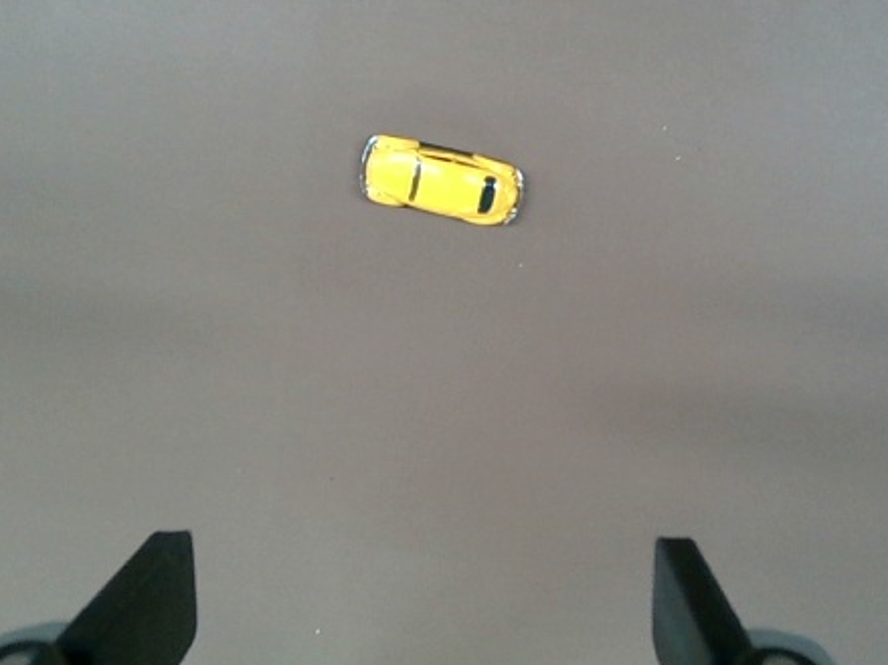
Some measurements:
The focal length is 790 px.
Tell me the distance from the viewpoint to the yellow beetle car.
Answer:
Approximately 530 mm.
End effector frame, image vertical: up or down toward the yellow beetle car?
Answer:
Up.
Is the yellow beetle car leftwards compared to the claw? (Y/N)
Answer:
Y.
